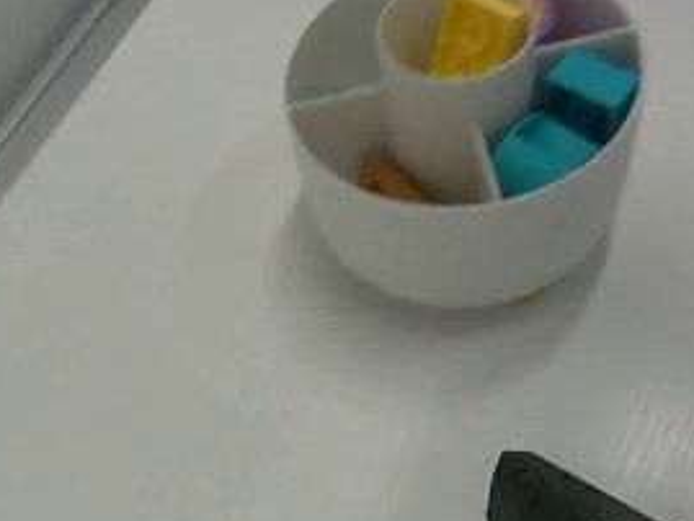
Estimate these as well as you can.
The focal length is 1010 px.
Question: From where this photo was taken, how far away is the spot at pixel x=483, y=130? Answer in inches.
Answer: 16.5 in.

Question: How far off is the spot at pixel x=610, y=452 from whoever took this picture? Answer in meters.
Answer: 0.427 m.

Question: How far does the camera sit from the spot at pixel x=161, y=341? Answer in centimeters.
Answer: 48.5 cm.

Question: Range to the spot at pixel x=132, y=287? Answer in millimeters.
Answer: 507 mm.

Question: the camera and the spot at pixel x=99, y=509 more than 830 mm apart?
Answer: No.

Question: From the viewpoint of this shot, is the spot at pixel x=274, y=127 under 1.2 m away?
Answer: Yes.

